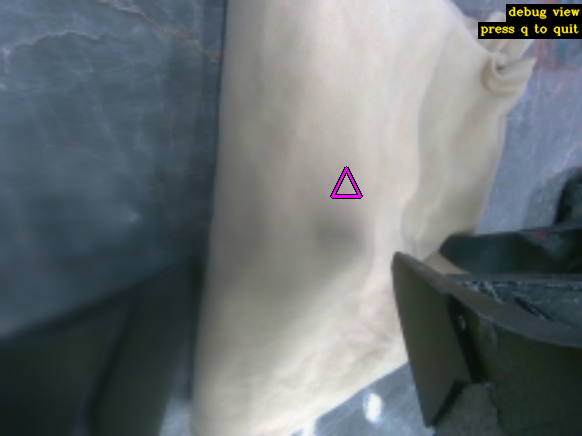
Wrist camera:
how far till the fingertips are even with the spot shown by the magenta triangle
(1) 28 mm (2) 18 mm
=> 1
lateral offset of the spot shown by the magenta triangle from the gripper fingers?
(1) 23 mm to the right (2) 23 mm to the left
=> 1
